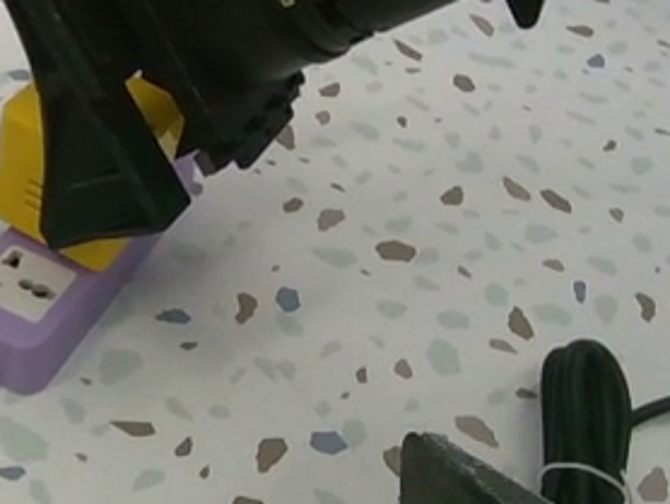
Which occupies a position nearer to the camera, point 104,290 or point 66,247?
point 66,247

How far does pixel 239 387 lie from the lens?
406 mm

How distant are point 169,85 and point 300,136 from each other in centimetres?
22.6

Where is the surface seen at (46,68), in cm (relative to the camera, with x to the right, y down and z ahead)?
(-9.9, -6.3, 31.5)

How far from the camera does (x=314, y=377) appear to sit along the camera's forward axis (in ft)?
1.377

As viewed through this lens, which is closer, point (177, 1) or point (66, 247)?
point (177, 1)

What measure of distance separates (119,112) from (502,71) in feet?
1.243

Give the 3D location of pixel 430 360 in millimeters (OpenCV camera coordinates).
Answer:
(43, 50, 443)

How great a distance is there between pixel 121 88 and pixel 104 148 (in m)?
0.024

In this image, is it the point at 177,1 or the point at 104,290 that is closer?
the point at 177,1

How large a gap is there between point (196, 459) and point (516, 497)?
27.7 centimetres

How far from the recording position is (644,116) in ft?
2.089

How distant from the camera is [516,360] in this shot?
0.456 meters

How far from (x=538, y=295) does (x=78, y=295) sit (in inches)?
9.22

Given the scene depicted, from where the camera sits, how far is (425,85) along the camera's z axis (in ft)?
2.005

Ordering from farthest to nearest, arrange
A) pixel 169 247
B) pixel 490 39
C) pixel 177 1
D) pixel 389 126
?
pixel 490 39 → pixel 389 126 → pixel 169 247 → pixel 177 1

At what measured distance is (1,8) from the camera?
0.576 m

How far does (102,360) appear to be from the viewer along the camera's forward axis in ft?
1.308

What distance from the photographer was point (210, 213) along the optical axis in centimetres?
48.3

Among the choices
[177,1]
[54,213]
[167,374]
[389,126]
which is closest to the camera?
[177,1]

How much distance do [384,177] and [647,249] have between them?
0.145m

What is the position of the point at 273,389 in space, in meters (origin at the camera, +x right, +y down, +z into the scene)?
(-0.027, 0.060, 0.410)

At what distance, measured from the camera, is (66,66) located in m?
0.307
